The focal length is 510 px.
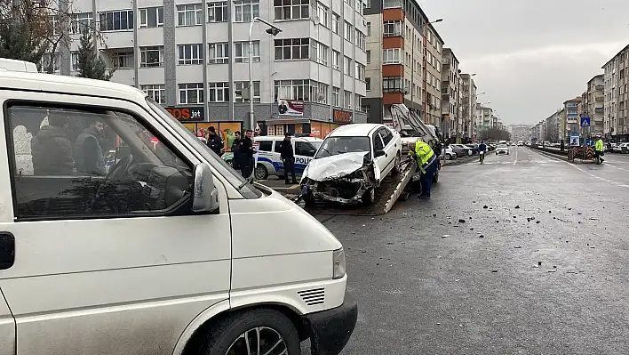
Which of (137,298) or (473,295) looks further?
(473,295)

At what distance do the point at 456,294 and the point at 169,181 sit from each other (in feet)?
13.4

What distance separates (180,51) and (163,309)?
42348 millimetres

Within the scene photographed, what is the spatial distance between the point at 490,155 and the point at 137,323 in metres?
72.9

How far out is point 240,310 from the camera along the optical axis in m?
3.09

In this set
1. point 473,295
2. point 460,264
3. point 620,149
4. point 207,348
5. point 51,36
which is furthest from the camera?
point 620,149

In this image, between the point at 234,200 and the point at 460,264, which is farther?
the point at 460,264

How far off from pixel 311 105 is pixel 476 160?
17.7 metres

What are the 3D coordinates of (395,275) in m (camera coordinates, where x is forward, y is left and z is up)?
(6.74, -1.06, -1.28)

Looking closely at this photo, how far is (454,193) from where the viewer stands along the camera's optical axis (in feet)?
54.0

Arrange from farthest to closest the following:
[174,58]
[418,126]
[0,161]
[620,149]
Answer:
[620,149]
[174,58]
[418,126]
[0,161]

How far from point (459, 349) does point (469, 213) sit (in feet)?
26.7

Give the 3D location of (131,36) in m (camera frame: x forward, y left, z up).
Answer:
(43.03, 15.33, 11.81)

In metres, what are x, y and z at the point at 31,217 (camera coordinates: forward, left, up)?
(2.55, 1.40, -0.20)

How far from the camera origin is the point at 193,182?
2750 millimetres

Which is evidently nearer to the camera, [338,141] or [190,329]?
[190,329]

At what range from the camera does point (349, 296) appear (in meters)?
3.68

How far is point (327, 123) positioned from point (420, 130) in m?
18.3

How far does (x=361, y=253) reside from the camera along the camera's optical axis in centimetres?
812

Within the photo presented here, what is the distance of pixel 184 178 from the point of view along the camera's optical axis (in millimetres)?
2926

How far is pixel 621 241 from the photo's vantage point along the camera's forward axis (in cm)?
877

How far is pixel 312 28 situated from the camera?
39.7m

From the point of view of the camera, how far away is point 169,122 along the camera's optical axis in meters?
3.06
